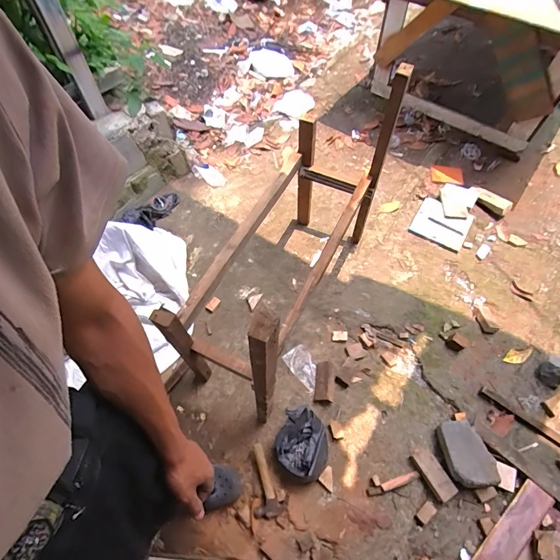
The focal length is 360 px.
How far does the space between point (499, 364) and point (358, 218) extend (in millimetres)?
832

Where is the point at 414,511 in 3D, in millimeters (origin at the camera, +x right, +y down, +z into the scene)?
(434, 745, 1164)

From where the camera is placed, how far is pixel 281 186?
135.1 centimetres

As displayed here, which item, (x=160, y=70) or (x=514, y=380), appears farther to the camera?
(x=160, y=70)

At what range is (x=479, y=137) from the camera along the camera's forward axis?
85.24 inches

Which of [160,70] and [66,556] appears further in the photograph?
[160,70]

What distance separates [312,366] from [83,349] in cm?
111.0

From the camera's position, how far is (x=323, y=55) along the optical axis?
250.0 cm

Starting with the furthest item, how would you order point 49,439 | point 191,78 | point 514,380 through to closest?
point 191,78, point 514,380, point 49,439

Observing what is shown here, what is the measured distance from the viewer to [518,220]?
73.13 inches

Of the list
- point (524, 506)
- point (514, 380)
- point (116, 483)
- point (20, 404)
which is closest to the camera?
point (20, 404)

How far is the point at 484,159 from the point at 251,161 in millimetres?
1333

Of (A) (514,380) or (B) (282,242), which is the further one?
(B) (282,242)

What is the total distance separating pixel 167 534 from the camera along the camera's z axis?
1.149 metres

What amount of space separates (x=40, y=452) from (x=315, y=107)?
2.430 meters

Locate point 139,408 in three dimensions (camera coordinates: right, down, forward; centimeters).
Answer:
(-17.3, 15.8, 44.6)

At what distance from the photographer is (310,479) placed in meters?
1.192

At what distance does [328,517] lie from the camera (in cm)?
115.3

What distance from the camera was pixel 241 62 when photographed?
232.9 centimetres

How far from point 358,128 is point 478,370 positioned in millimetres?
1490

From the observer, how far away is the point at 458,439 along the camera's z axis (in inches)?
47.53

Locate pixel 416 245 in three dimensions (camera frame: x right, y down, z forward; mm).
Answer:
(652, -163, 1730)

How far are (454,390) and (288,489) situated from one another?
2.340 ft
